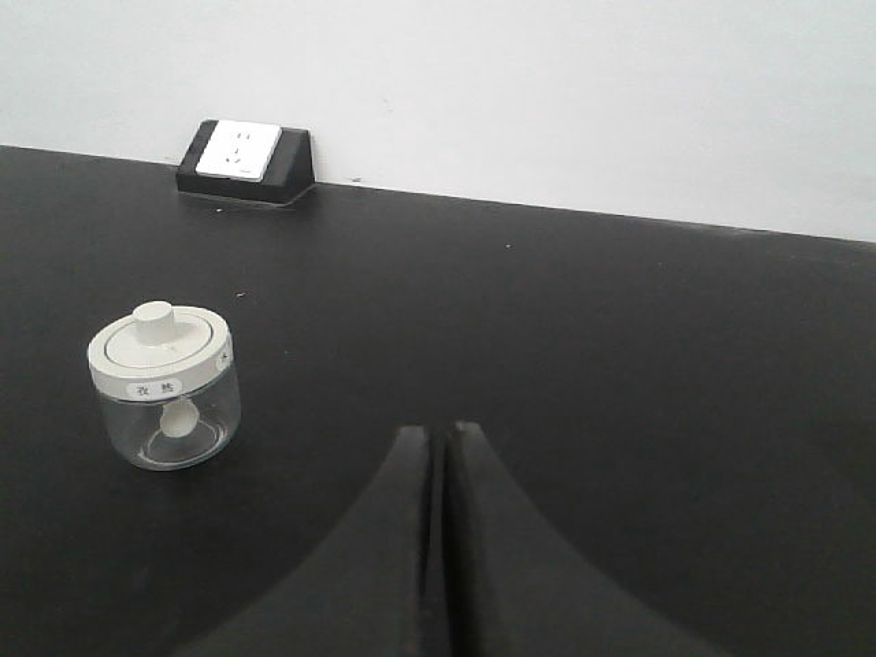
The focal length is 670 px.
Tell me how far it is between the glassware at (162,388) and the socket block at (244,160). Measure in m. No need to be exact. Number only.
0.50
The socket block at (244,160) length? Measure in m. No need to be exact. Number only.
0.15
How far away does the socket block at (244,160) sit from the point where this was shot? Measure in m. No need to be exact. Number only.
0.83
